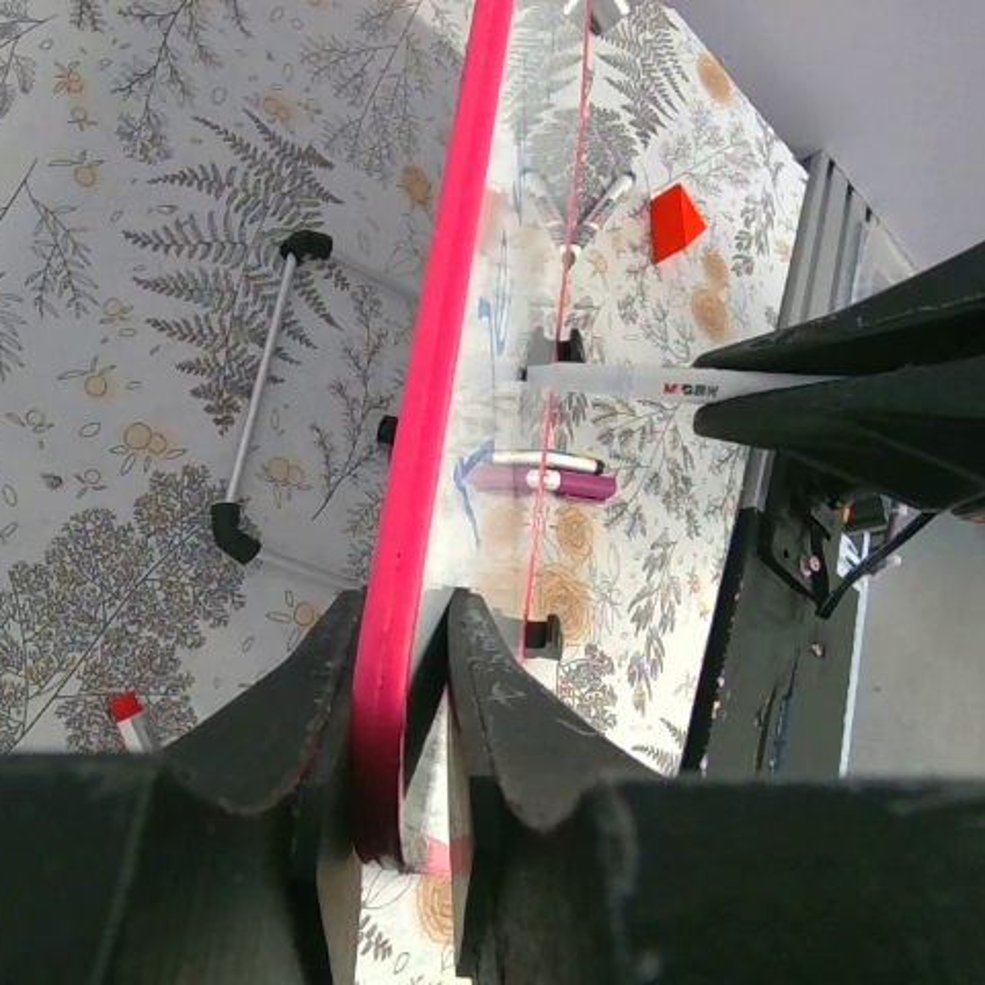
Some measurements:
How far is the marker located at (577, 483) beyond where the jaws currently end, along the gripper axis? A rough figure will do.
0.22 metres
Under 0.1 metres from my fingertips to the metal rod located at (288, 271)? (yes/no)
No
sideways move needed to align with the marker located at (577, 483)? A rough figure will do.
Right 0.09 metres
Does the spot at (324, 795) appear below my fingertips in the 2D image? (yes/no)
Yes
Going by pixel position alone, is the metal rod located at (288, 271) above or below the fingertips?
Above
